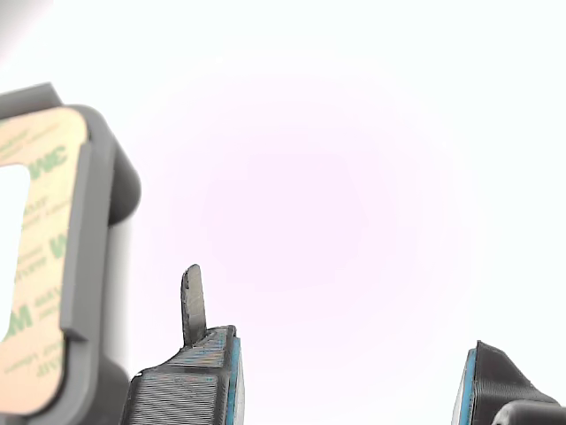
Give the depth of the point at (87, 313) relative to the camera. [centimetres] 24.4 centimetres or so.
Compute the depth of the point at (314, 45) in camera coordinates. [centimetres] 33.5 centimetres from the camera.
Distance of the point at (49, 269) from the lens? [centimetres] The point at (49, 269) sits about 25.0 centimetres away.
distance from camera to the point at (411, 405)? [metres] Depth: 0.242 metres.
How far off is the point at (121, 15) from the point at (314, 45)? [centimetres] The distance is about 14.0 centimetres.
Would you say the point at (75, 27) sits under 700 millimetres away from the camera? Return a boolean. true
